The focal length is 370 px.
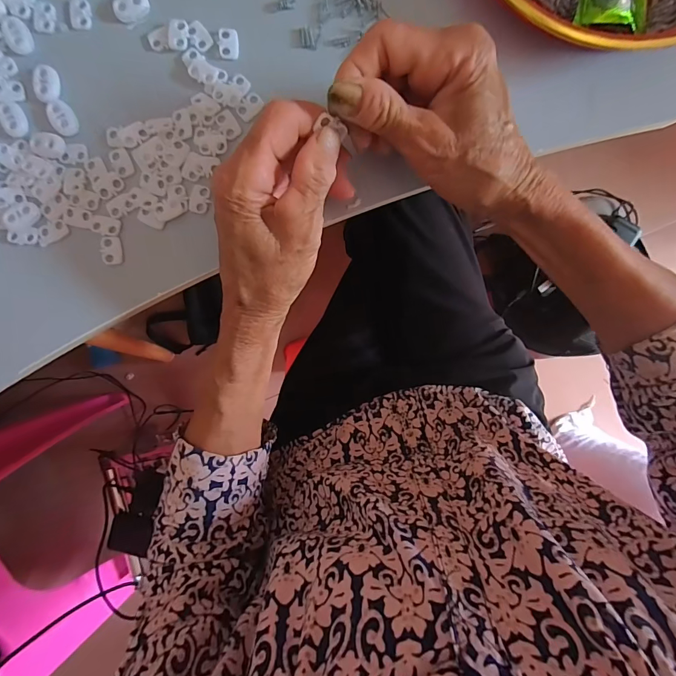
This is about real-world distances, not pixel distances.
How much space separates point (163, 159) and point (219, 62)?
7.3cm

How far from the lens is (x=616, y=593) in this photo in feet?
0.554

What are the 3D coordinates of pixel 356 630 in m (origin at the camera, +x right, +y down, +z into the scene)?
(0.008, 0.132, 0.174)

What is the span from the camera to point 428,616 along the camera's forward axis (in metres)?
0.168

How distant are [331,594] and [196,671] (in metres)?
0.084

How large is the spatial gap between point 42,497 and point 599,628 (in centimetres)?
123.1

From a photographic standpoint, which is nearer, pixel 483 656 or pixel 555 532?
pixel 483 656

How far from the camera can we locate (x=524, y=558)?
194mm

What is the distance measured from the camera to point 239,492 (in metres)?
0.270

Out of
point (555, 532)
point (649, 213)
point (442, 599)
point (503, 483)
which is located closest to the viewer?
point (442, 599)

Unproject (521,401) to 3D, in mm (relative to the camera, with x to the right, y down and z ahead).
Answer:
(178, 61, 363)

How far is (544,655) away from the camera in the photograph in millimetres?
148

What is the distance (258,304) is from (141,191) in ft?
0.386

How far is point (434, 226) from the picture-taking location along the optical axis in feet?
1.347

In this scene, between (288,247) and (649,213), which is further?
(649,213)

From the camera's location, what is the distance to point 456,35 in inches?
6.74

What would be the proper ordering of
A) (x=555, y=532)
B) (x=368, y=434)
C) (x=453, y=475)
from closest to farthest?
(x=555, y=532) → (x=453, y=475) → (x=368, y=434)

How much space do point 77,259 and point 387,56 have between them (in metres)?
0.225

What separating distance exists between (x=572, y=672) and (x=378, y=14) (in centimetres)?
35.2

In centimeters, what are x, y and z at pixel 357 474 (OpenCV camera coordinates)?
(1.5, 10.4, 28.9)

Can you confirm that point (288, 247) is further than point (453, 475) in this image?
No

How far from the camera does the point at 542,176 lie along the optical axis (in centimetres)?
19.6

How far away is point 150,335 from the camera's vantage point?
0.943 m
